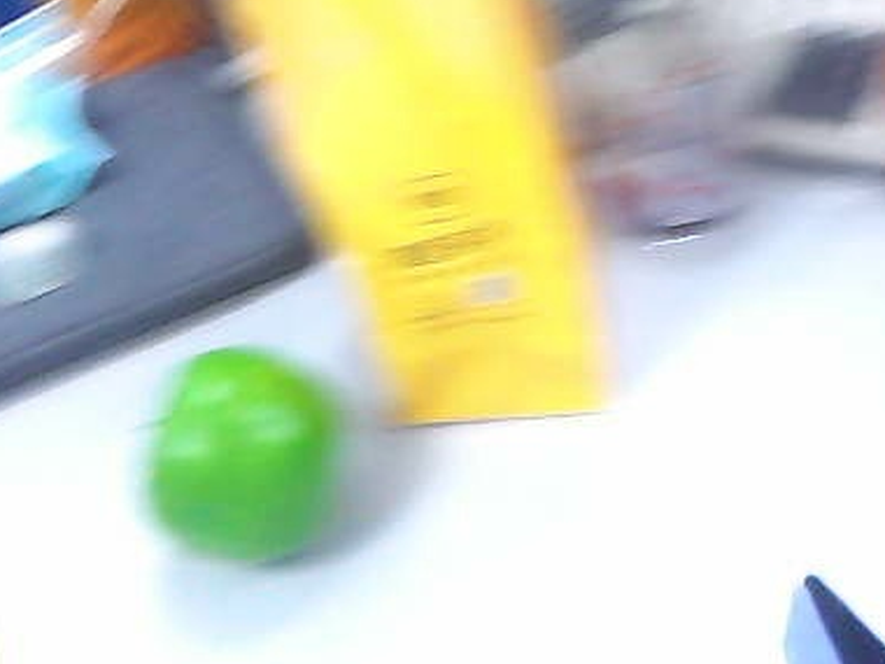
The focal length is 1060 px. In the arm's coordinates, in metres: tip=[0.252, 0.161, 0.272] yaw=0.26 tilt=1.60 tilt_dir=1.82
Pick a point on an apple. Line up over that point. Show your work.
Apple: at (243, 448)
Spot straight below the gripper: below the image
Gap right in the image ≈ -0.110 m
Gap up in the image ≈ 0.217 m
Image right, in the arm's axes = (cos(yaw), sin(yaw)) = (cos(0.26), sin(0.26)) = (0.966, 0.257)
Image up, in the arm's axes = (-sin(yaw), cos(yaw)) = (-0.257, 0.966)
Move = gap right · image right + gap up · image up = -0.110 · (0.966, 0.257) + 0.217 · (-0.257, 0.966) = (-0.162, 0.181) m
Goal = tip + move = (0.252, 0.161) + (-0.162, 0.181) = (0.090, 0.342) m
Distance to move = √((-0.162)² + 0.181²) = 0.243 m
Lined up before moving (within 0.02 m)? 0.243 ≥ 0.02, so no
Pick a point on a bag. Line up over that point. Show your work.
Bag: at (390, 47)
Spot straight below the gripper: below the image
Gap right in the image ≈ -0.037 m
Gap up in the image ≈ 0.270 m
Image right, in the arm's axes = (cos(yaw), sin(yaw)) = (cos(0.26), sin(0.26)) = (0.966, 0.257)
Image up, in the arm's axes = (-sin(yaw), cos(yaw)) = (-0.257, 0.966)
Move = gap right · image right + gap up · image up = -0.037 · (0.966, 0.257) + 0.270 · (-0.257, 0.966) = (-0.105, 0.251) m
Goal = tip + move = (0.252, 0.161) + (-0.105, 0.251) = (0.147, 0.412) m
Distance to move = √((-0.105)² + 0.251²) = 0.272 m
Lined up before moving (within 0.02 m)? 0.272 ≥ 0.02, so no
